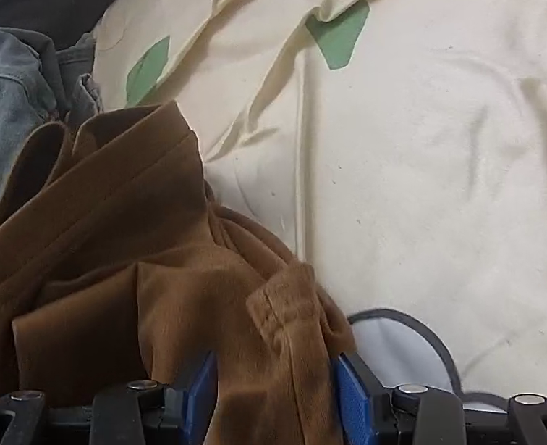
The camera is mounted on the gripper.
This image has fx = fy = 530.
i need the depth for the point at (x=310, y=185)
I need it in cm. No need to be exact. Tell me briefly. From the viewpoint of this photo, the point at (x=310, y=185) is 27 centimetres away.
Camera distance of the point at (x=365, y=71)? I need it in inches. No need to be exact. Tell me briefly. The camera sees the point at (x=365, y=71) at a depth of 11 inches.
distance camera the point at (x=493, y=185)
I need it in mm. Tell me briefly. The depth of the point at (x=493, y=185) is 201 millimetres.
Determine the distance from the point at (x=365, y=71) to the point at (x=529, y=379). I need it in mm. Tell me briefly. As the crow flies, the point at (x=365, y=71) to the point at (x=529, y=379) is 178 millimetres.
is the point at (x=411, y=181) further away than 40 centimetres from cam no
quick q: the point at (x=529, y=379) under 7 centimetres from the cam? no
